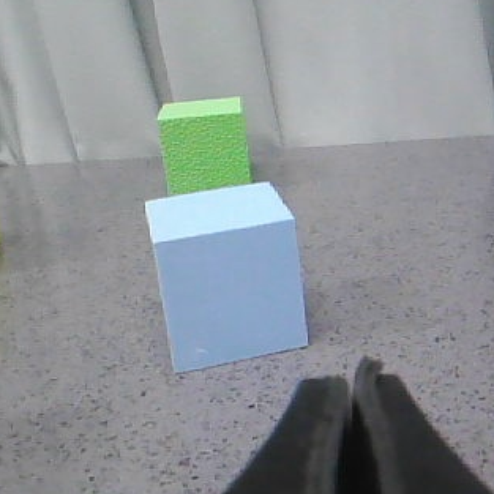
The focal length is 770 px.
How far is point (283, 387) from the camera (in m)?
0.320
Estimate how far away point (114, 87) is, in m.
0.674
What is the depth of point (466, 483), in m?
0.084
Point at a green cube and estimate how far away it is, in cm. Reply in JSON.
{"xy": [205, 147], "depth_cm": 56.0}
